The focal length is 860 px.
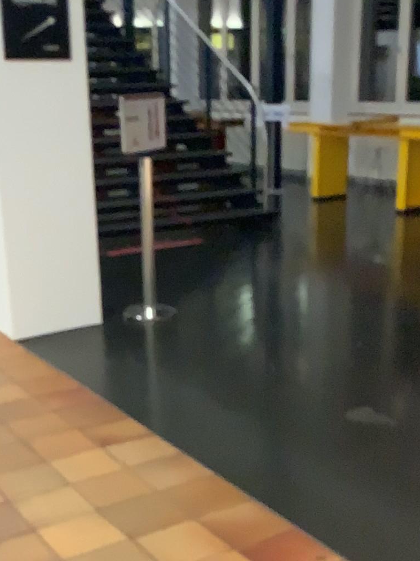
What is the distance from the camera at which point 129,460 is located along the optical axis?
344cm

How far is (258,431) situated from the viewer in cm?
371

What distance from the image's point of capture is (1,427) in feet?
12.4

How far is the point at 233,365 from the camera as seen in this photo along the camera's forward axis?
15.0ft

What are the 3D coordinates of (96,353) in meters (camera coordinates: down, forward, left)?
(0.41, 4.91, 0.65)

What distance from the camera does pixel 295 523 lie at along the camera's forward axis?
2928 millimetres

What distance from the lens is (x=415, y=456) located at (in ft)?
11.3

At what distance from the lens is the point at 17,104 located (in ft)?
16.2

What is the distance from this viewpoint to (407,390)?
4163mm

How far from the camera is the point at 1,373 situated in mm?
4487
